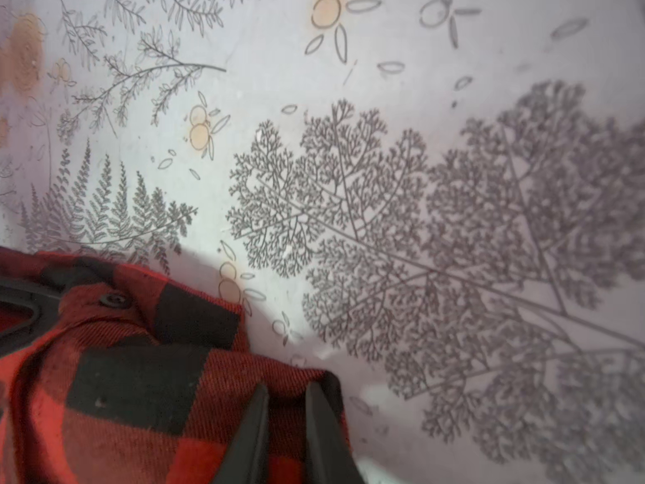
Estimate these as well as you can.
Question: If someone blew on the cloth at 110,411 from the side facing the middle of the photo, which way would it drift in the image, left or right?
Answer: left

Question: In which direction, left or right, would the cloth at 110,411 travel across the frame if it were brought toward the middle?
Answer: right

